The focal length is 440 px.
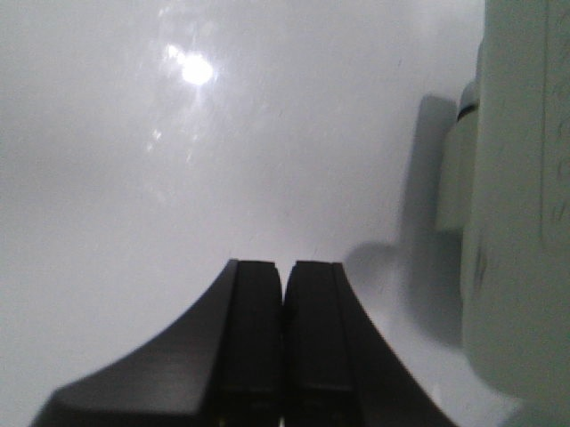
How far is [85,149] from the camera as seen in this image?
28.2cm

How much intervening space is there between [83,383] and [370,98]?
31.5 cm

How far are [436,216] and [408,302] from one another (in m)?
0.07

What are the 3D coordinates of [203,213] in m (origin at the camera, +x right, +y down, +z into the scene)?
(-0.055, 0.012, 0.294)

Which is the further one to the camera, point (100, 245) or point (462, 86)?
point (462, 86)

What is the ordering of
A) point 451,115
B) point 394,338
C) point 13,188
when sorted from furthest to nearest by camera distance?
point 451,115 > point 394,338 > point 13,188

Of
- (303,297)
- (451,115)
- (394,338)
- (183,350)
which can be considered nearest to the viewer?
(183,350)

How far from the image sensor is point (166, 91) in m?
0.30

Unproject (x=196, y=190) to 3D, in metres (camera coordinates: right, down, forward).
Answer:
(-0.060, -0.003, 0.296)

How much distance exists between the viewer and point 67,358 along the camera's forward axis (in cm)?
25.7

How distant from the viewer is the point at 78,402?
0.06 meters

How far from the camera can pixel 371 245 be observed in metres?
0.32

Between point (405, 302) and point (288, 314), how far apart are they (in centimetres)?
24.5

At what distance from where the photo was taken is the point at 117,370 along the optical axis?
70 millimetres

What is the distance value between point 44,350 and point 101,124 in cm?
14.1

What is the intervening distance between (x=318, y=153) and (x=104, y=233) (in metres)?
0.16

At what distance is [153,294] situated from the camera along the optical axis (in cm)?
27.6

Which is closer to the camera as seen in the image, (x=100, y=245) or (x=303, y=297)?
(x=303, y=297)

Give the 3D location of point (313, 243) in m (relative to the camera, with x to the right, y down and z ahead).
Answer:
(0.020, 0.034, 0.311)

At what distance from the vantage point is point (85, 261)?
269 millimetres

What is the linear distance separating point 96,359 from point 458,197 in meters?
0.25

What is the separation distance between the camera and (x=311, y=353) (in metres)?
0.08

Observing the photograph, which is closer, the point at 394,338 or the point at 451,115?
the point at 394,338
